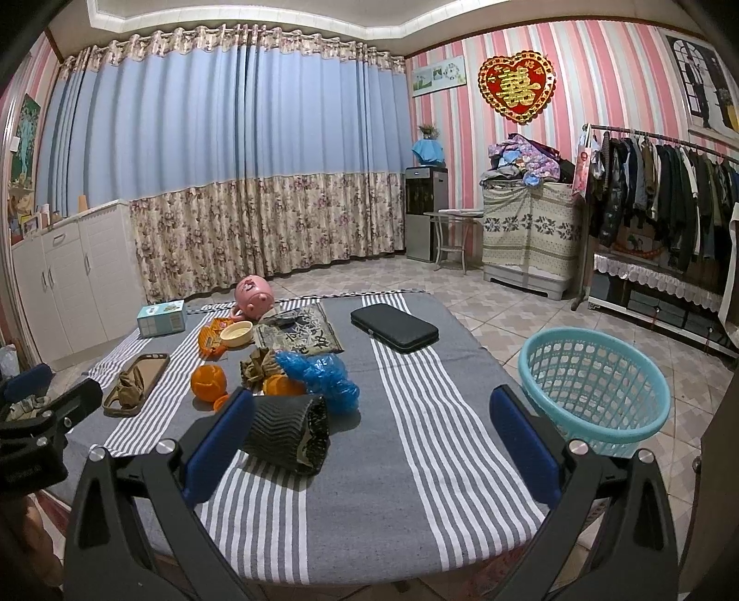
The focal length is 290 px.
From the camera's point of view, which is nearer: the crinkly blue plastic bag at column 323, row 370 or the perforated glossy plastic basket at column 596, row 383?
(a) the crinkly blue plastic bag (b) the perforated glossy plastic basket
a
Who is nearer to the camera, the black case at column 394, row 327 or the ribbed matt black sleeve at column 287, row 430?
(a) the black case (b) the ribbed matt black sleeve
b
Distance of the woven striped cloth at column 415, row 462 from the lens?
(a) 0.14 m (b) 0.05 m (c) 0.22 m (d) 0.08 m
c
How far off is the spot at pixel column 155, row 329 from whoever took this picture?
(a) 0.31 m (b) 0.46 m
b
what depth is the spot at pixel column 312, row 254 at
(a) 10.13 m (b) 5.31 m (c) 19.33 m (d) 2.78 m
d
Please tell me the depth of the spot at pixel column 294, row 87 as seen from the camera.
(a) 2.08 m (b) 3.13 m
a
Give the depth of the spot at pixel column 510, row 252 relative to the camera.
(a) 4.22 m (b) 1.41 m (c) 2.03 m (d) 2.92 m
c
